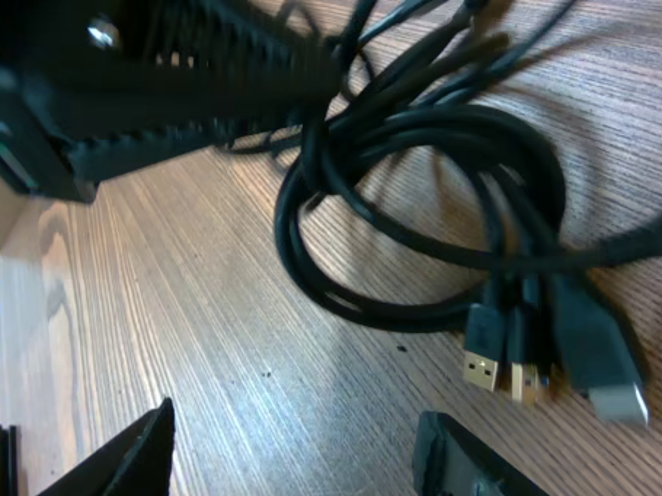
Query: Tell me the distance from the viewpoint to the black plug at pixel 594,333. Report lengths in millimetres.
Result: 139 millimetres
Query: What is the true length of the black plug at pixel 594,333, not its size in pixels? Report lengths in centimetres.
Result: 4.2 centimetres
